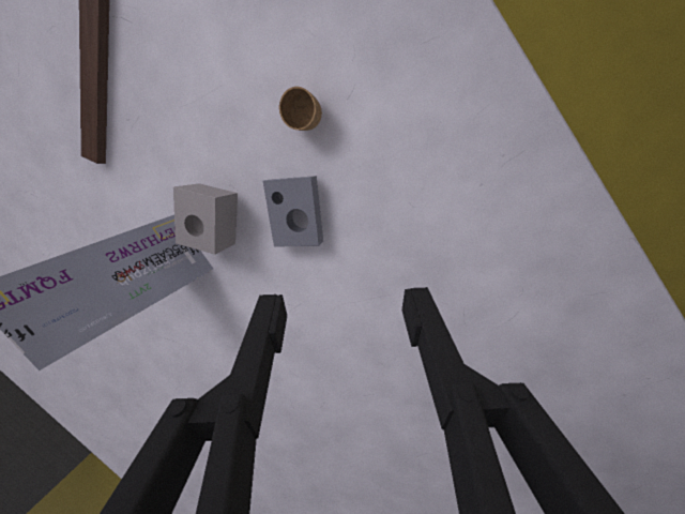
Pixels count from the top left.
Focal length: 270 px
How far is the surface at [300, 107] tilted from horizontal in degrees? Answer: 0 deg.
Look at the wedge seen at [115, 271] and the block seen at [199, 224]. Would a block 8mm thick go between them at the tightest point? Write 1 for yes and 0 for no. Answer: 1
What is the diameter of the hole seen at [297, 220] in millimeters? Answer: 26mm.
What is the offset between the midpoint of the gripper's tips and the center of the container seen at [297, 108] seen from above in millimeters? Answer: 127mm.
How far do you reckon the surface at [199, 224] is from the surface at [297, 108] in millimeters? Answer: 164mm.
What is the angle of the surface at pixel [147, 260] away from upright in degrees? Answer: 19 deg.
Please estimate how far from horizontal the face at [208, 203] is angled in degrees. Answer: 0 deg.
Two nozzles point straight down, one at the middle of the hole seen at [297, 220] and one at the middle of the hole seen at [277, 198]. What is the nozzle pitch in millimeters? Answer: 31mm.
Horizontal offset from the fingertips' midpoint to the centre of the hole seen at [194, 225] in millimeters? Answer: 197mm.
